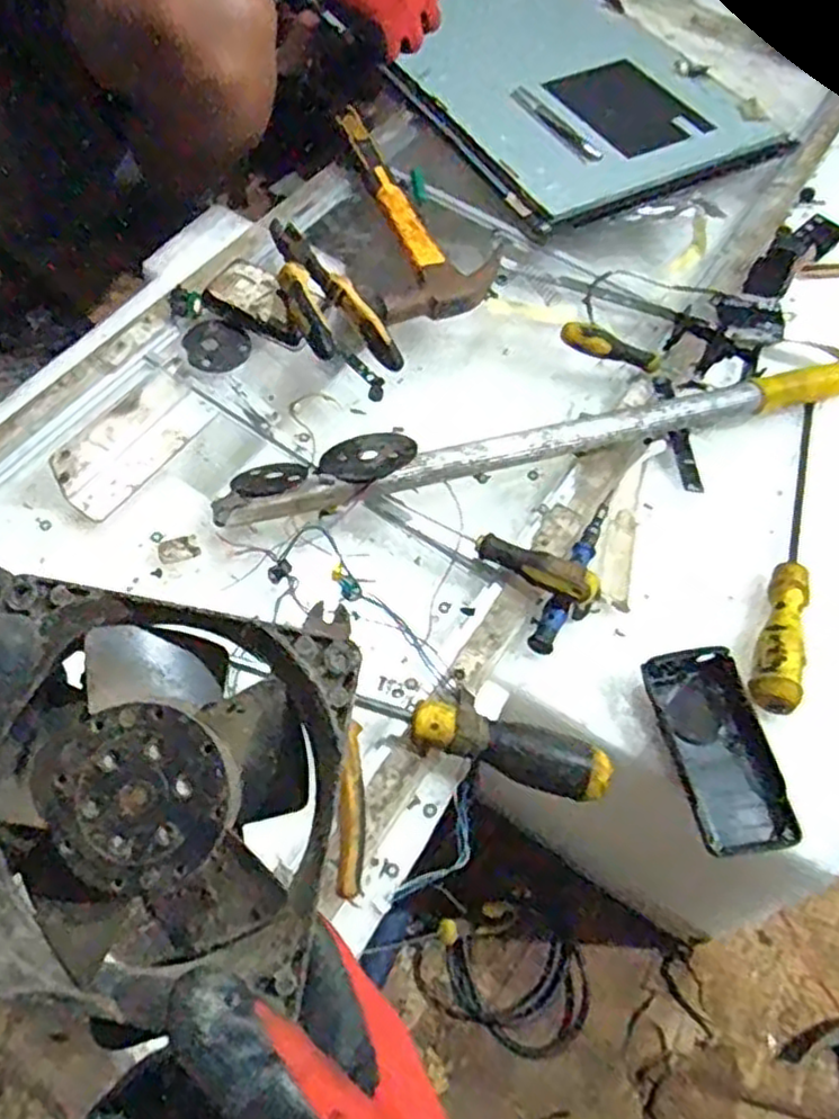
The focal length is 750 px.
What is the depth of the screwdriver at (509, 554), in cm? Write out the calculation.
Edges: (401, 509), (601, 589)
Real size across the line of sight ≈ 15.3 cm
Size in pixels = sqrt((601 - 401)^2 + (589 - 509)^2) = 215 px
Distance = focal length * real size / size in pixels = 750 * 15.3 / 215 = 53.4 cm
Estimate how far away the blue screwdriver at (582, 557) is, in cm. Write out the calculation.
Edges: (608, 506), (535, 653)
Real size across the line of sight ≈ 12.1 cm
Size in pixels = sqrt((608 - 535)^2 + (653 - 506)^2) = 164 px
Distance = focal length * real size / size in pixels = 750 * 12.1 / 164 = 55.3 cm
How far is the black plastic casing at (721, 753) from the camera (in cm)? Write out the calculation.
Edges: (680, 651), (760, 853)
Real size across the line of sight ≈ 13.5 cm
Size in pixels = sqrt((760 - 680)^2 + (853 - 651)^2) = 217 px
Distance = focal length * real size / size in pixels = 750 * 13.5 / 217 = 46.7 cm
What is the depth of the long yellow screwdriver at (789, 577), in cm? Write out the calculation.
Edges: (805, 406), (783, 715)
Real size across the line of sight ≈ 22.4 cm
Size in pixels = sqrt((805 - 783)^2 + (715 - 406)^2) = 310 px
Distance = focal length * real size / size in pixels = 750 * 22.4 / 310 = 54.2 cm
